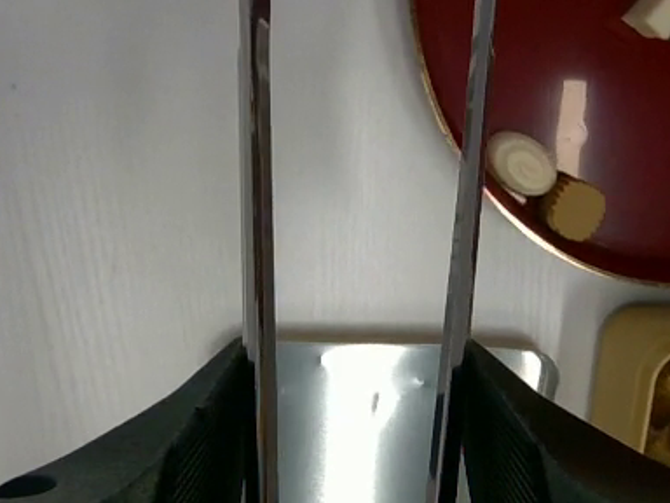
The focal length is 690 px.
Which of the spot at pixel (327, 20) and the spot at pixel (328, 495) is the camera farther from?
the spot at pixel (328, 495)
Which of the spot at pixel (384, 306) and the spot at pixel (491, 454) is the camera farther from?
the spot at pixel (384, 306)
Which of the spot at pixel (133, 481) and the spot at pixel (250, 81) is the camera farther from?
the spot at pixel (250, 81)
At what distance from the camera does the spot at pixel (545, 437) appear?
3.5 in
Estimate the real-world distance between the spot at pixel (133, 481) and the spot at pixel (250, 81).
10.6 in
